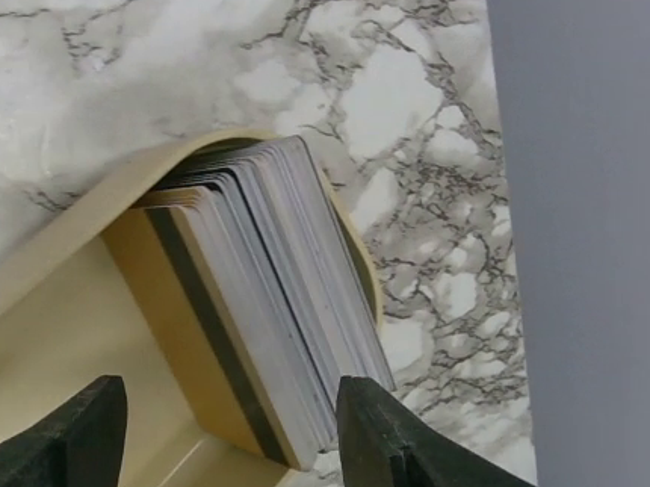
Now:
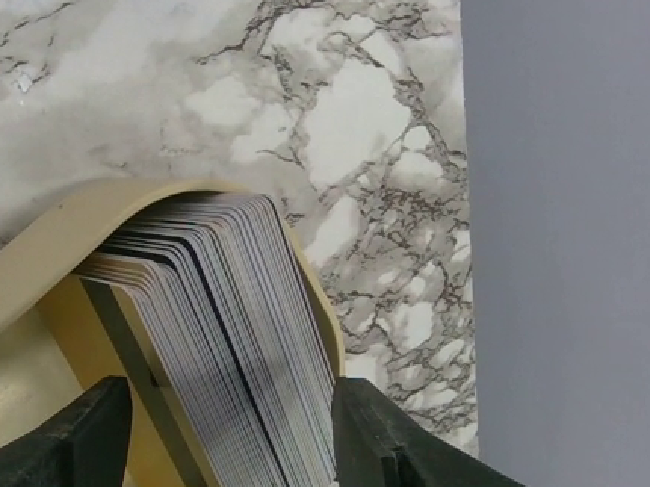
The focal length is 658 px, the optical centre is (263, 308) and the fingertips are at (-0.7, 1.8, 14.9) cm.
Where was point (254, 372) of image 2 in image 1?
[293, 285]
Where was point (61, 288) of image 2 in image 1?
[124, 219]
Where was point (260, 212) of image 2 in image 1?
[294, 149]
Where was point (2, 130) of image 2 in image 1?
[80, 103]
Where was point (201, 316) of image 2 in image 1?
[245, 234]
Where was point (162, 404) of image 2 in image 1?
[218, 325]
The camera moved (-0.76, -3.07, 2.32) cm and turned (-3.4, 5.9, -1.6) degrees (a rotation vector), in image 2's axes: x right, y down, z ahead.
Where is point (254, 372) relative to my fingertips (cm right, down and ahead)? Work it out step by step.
In image 1: (293, 285)
Lens distortion: small
Corrected for the turn = (293, 285) rotated by (3.4, -5.9, 1.6) degrees = (226, 246)
Shift in y = 246 - 372 = -126 px
Pixels from centre = 246 - 308 = -62 px
Depth = (focal length · move down - pixels from centre · move ahead) / shift = (658 · (-3.07) - (-62) · 2.32) / (-126) = (-2020.06 - (-143.84)) / (-126) = -1876.22 / (-126) = 14.9 cm
Right of the camera = (x - centre x) · depth / focal length = (254 - 263) · 14.9 / 658 = -0.2 cm
Down from the camera = (y - centre y) · depth / focal length = (372 - 308) · 14.9 / 658 = 1.4 cm
From the fingertips = (right, down, depth) - fingertips = (-0.2, 1.4, 14.9) - (-0.7, 1.8, 14.9) = (0.5, -0.4, 0.0) cm
Is that point where the fingertips would close? yes
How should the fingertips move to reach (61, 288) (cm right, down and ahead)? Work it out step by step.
In image 1: (124, 219)
Lens distortion: small
Corrected for the turn = (124, 219) rotated by (3.4, -5.9, 1.6) degrees = (53, 171)
Shift in y = 171 - 288 = -117 px
Pixels from centre = 171 - 308 = -137 px
Depth = (focal length · move down - pixels from centre · move ahead) / shift = (658 · (-3.07) - (-137) · 2.32) / (-117) = (-2020.06 - (-317.84)) / (-117) = -1702.22 / (-117) = 14.5 cm
Right of the camera = (x - centre x) · depth / focal length = (61 - 263) · 14.5 / 658 = -4.5 cm
Down from the camera = (y - centre y) · depth / focal length = (288 - 308) · 14.5 / 658 = -0.4 cm
From the fingertips = (right, down, depth) - fingertips = (-4.5, -0.4, 14.5) - (-0.7, 1.8, 14.9) = (-3.8, -2.2, -0.4) cm
Is that point where the fingertips would close? no
